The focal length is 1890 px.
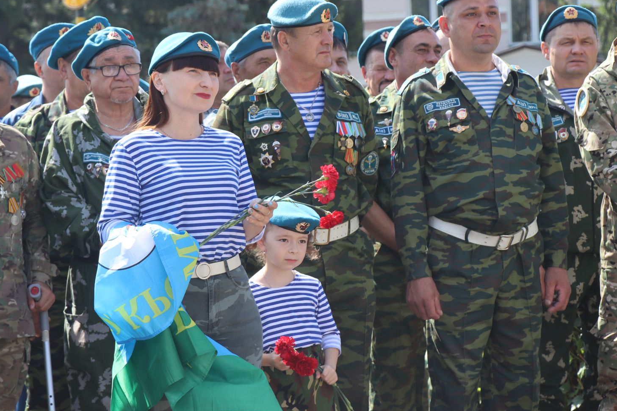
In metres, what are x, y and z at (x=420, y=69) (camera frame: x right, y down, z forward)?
(0.73, -0.88, 12.26)

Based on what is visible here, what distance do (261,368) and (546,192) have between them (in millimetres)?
2967

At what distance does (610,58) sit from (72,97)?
332 cm

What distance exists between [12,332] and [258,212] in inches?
97.5

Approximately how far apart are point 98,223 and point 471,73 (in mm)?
3398

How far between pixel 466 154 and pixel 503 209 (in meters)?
0.37

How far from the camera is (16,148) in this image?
9.94 m

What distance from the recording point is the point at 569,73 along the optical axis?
12.3 meters

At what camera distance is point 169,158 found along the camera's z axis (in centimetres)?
753

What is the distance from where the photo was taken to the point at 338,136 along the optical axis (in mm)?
9989

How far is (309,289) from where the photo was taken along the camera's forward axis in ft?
30.1

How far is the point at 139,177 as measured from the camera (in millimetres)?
7520

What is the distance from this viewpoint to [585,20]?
12.3 metres

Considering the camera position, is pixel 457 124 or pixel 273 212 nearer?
pixel 273 212

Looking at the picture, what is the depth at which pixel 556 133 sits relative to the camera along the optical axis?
11270 mm

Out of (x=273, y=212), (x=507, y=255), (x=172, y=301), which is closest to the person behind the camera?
(x=172, y=301)

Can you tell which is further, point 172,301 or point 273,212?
point 273,212

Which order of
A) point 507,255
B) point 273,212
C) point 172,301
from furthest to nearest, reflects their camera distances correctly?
point 507,255 > point 273,212 > point 172,301

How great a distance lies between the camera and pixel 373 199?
10.7 meters

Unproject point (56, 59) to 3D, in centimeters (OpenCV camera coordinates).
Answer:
(-159, -92, 1189)

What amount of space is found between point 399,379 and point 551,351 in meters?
0.98

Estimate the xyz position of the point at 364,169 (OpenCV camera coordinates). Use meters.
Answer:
(0.31, -0.20, 10.30)

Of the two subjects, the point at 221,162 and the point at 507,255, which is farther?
the point at 507,255
